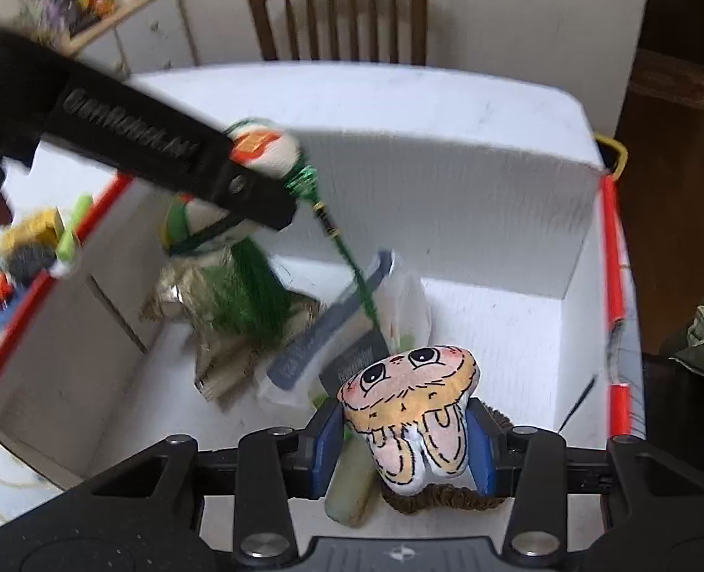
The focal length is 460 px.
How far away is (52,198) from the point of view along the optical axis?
458 millimetres

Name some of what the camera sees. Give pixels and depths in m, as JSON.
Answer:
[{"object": "cartoon-face plush", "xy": [412, 412], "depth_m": 0.124}]

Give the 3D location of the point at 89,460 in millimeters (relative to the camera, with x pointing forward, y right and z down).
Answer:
(249, -173, 109)

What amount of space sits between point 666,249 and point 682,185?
416mm

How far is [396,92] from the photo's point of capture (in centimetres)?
48.0

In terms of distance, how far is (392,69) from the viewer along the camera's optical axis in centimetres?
52.1

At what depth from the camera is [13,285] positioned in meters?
0.36

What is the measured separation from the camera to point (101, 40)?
88.8 cm

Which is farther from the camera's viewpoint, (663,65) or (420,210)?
(663,65)

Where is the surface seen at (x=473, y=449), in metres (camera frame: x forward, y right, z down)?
(0.107, 0.030, 0.041)

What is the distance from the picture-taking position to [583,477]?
0.08 m

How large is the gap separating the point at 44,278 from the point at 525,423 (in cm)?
27.8

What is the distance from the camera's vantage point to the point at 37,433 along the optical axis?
0.674 feet

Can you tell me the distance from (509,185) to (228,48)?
4.298 ft

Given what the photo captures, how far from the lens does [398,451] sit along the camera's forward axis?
0.394ft

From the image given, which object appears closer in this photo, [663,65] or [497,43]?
[497,43]

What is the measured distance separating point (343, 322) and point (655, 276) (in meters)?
1.33

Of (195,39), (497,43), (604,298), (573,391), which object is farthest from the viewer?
(195,39)
